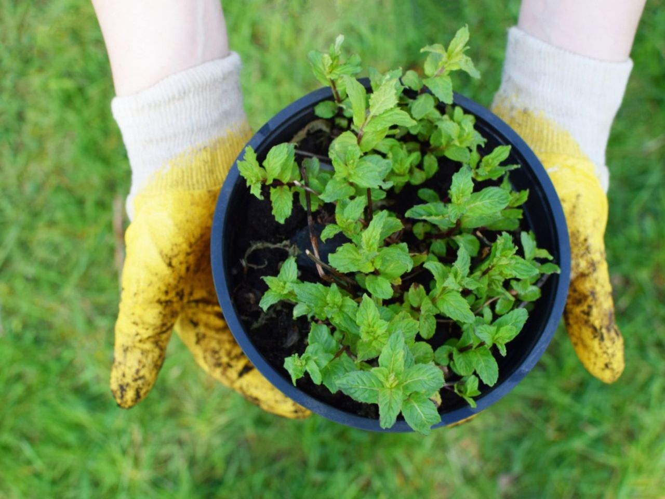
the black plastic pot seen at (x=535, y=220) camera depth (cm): 47
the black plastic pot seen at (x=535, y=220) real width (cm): 19
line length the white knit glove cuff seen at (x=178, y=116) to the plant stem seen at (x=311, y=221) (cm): 12
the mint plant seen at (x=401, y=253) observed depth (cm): 40
